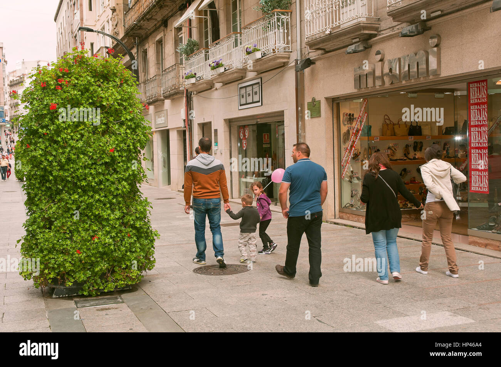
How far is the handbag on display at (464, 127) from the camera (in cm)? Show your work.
Endpoints: (464, 119), (463, 134)
Actual span ≈ 30.9 cm
Apparent span = √((464 − 463)² + (134 − 119)²) = 15 px
Focal length ≈ 490 px
Distance from the camera = focal length × actual span ÷ apparent span = 490 × 30.9 ÷ 15 = 1009.4 cm
